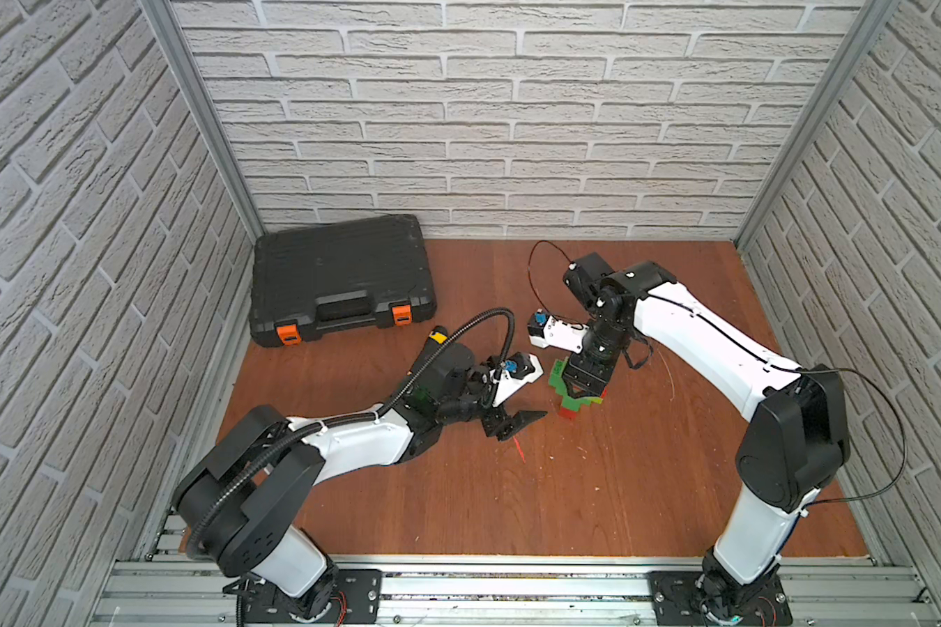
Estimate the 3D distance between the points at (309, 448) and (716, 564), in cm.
55.3
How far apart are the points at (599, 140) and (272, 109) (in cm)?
67.1
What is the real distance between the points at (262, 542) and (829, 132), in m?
1.148
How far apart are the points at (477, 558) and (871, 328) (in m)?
0.765
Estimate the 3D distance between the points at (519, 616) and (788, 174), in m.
1.005
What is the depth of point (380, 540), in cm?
81.2
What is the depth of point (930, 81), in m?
0.753
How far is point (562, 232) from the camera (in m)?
1.261
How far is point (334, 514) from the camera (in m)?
0.837
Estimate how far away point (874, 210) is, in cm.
85.8
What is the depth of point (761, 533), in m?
0.575
